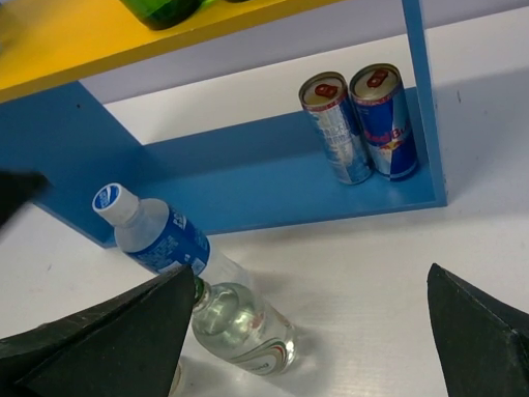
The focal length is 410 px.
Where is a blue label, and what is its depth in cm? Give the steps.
Location: (182, 244)
Edges: (156, 272), (195, 228)
Apparent size = √((195 - 156)² + (272 - 228)²) = 59 px
Real size ≈ 5.4 cm
Depth = focal length · real size / apparent size = 410 · 5.4 / 59 = 37.5 cm
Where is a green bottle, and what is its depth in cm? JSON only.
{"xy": [162, 3], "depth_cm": 29.8}
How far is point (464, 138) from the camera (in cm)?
50.9
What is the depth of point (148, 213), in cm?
36.3
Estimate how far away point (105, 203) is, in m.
0.335
